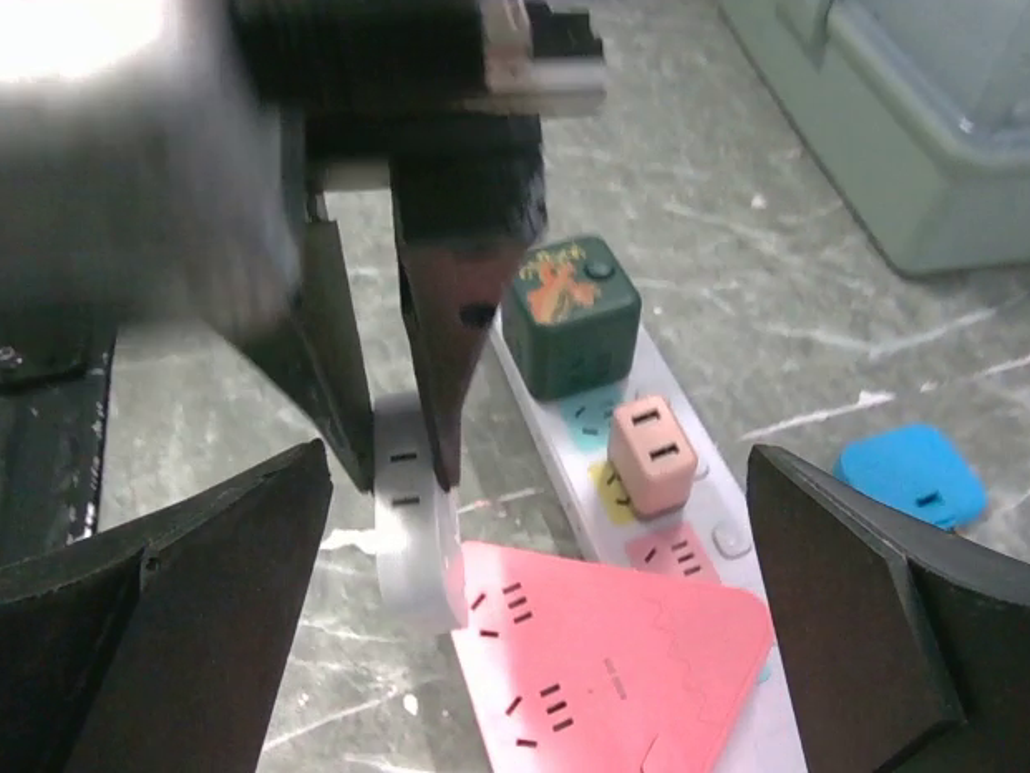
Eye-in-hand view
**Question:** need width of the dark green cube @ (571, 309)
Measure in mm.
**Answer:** Roughly 71 mm

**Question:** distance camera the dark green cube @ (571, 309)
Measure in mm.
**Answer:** Roughly 332 mm

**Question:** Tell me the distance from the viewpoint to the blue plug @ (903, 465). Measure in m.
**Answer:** Roughly 0.374 m

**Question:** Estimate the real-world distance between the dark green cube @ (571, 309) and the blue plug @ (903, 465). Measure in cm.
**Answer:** Roughly 19.4 cm

